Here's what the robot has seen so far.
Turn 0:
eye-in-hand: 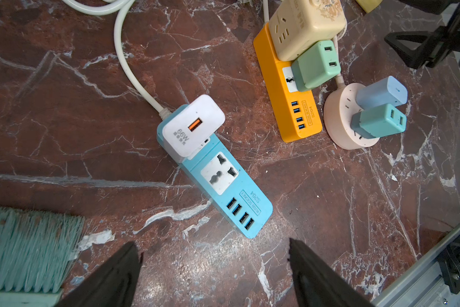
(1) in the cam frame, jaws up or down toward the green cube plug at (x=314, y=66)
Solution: up
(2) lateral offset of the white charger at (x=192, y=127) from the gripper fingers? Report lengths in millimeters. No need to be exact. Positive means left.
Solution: +17
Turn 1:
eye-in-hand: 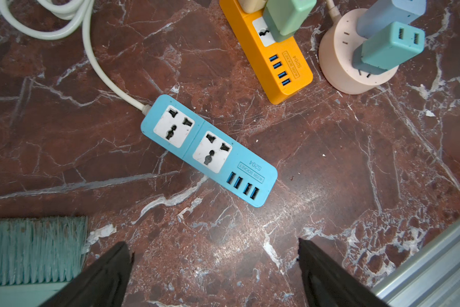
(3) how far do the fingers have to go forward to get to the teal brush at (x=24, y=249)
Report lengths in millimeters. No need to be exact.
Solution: 55
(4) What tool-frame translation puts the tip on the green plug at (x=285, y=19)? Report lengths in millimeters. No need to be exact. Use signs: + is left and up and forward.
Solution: [-77, +125, +160]
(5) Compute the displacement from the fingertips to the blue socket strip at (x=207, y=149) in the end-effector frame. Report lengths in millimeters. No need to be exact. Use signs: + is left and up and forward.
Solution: [+6, +6, +109]
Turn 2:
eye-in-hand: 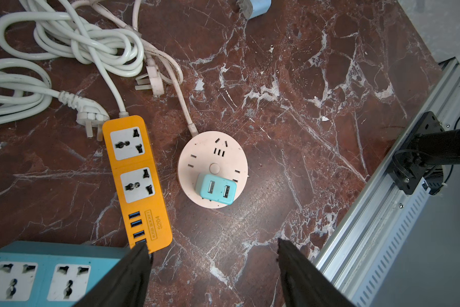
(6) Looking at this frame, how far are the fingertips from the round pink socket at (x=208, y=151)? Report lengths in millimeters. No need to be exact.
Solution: 153
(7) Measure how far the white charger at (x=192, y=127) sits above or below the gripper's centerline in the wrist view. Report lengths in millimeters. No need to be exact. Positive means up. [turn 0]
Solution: +43
